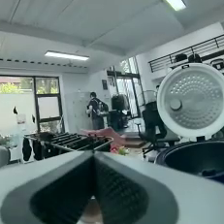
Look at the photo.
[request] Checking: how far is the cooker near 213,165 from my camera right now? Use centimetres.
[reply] 42.1 centimetres
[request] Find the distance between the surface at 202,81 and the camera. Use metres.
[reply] 0.493 metres
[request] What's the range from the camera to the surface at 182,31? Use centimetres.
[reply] 318.9 centimetres
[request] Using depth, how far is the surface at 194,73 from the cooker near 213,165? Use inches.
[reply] 12.6 inches
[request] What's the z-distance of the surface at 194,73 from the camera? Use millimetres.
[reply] 500 millimetres
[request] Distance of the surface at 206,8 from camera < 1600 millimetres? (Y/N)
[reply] N
